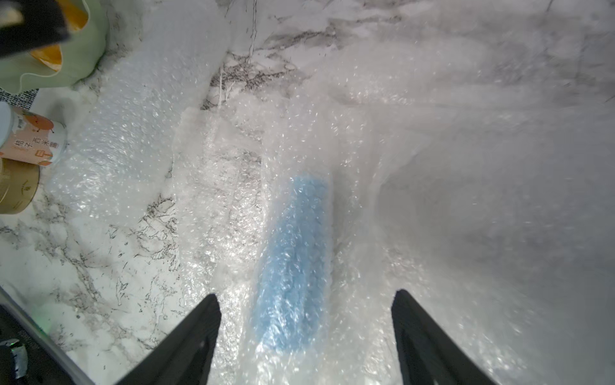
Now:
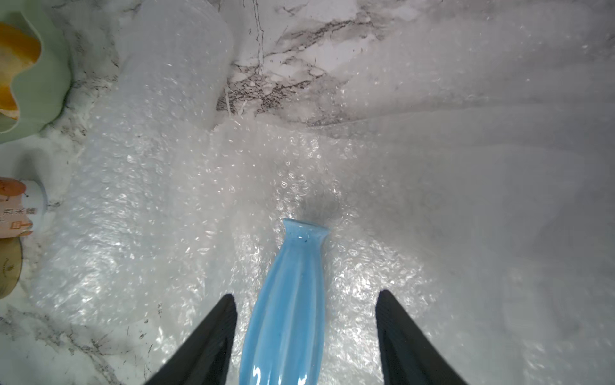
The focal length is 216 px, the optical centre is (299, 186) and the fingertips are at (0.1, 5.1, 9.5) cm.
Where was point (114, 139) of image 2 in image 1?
[127, 85]
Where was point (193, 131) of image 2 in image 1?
[186, 93]
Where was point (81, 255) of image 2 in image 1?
[87, 161]
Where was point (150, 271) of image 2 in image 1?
[135, 190]
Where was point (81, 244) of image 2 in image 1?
[89, 153]
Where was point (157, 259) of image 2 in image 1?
[141, 182]
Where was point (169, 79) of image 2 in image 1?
[175, 51]
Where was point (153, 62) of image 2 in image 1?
[166, 37]
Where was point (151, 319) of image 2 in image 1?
[130, 242]
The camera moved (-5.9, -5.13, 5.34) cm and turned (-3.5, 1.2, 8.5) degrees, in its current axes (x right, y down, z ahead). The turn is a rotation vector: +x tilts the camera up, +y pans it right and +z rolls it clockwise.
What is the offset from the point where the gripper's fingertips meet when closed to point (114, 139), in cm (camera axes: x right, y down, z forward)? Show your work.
In image 1: (127, 85)
Lens distortion: small, but non-square pixels can throw off triangulation
Depth ≈ 16.7 cm
Right of the camera ≈ -14.3 cm
Down from the camera ≈ -3.4 cm
Offset = (right, down, depth) − fingertips = (-14.3, -3.4, 16.7) − (0.1, 5.1, 9.5) = (-14.4, -8.5, 7.2) cm
Between the fingers? no
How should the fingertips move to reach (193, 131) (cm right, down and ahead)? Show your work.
In image 1: (186, 93)
Lens distortion: small, but non-square pixels can throw off triangulation
Depth ≈ 16.8 cm
Right of the camera ≈ -8.2 cm
Down from the camera ≈ -4.0 cm
Offset = (right, down, depth) − fingertips = (-8.2, -4.0, 16.8) − (0.1, 5.1, 9.5) = (-8.3, -9.1, 7.3) cm
Between the fingers? no
